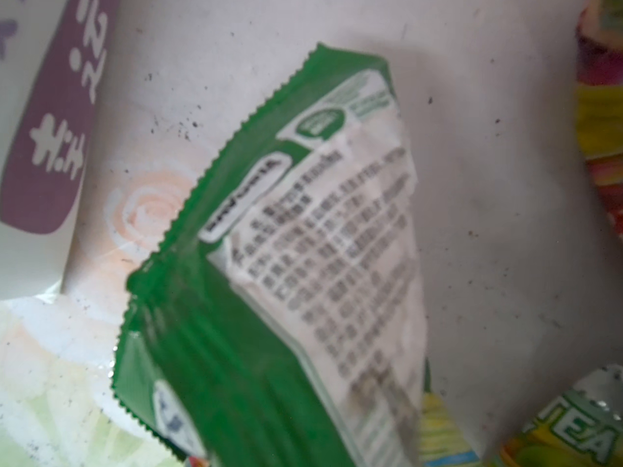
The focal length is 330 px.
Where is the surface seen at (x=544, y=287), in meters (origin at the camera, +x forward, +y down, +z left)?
(0.132, 0.020, -0.087)

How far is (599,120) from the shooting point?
125 mm

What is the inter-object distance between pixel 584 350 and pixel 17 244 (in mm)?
192

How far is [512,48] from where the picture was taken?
136 mm

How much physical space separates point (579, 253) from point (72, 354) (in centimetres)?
19.5

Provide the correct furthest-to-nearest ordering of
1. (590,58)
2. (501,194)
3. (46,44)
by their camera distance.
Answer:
1. (501,194)
2. (590,58)
3. (46,44)

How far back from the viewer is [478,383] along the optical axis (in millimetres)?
127

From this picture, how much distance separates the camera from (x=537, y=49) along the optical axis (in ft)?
0.45

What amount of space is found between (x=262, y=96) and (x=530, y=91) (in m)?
0.10

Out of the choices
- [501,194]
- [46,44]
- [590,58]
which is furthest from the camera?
[501,194]

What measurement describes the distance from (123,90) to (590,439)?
0.624ft

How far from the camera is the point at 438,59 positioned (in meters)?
0.13

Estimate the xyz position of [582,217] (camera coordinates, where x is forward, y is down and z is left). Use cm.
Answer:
(13.5, -0.5, -10.1)

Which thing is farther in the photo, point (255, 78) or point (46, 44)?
point (255, 78)

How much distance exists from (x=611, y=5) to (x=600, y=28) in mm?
11

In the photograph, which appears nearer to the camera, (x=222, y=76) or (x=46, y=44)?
(x=46, y=44)

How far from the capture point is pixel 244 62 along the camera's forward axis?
0.12 metres

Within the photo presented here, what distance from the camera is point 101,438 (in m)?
0.11

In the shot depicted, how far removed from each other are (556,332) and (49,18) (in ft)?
0.58

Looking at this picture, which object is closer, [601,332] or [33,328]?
[33,328]

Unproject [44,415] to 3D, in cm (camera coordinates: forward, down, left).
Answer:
(11.0, 6.5, 10.2)

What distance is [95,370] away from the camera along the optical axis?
113 millimetres

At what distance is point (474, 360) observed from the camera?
128 mm
